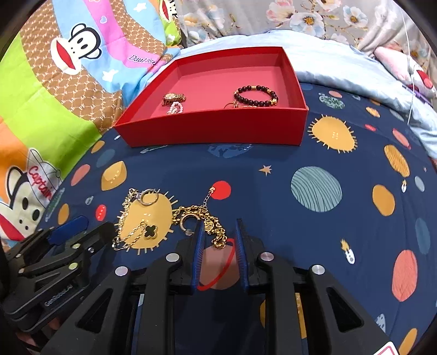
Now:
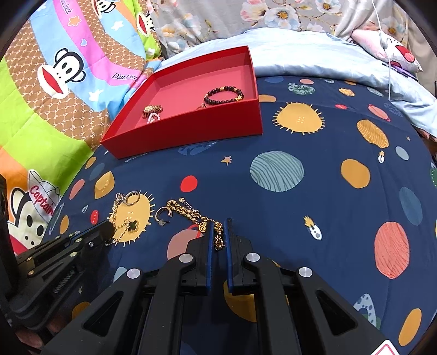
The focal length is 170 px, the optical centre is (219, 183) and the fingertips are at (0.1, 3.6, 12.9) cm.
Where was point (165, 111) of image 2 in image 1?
[188, 101]
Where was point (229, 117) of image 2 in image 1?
[268, 122]
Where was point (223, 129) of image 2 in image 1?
[261, 134]
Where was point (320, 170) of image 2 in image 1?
[355, 193]
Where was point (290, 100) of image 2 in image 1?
[324, 112]
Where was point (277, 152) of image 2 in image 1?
[317, 168]
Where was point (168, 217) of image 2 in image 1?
[196, 226]
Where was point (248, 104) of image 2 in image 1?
[292, 112]
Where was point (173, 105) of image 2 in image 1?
[198, 96]
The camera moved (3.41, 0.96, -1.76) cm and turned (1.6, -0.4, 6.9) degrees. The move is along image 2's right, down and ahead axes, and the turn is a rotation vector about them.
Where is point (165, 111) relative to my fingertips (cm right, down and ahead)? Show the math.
Same point in image 1: (188, 101)
Lens distortion: too large to triangulate
Depth by eye ≈ 28.3 cm
Right of the camera ≈ -10.0 cm
Down from the camera ≈ -13.4 cm
From the fingertips = (right, down, depth) − fingertips = (-10.0, -13.4, 28.3) − (0.1, 3.6, 12.9) = (-10.1, -17.0, 15.4) cm
Between the fingers? no
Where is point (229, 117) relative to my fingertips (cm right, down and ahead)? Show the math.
Same point in image 1: (268, 122)
Lens distortion: too large to triangulate
Depth by eye ≈ 16.7 cm
Right of the camera ≈ 1.0 cm
Down from the camera ≈ -6.9 cm
From the fingertips = (right, down, depth) − fingertips = (1.0, -6.9, 16.7) − (0.1, 3.6, 12.9) = (0.9, -10.5, 3.8) cm
Between the fingers? no
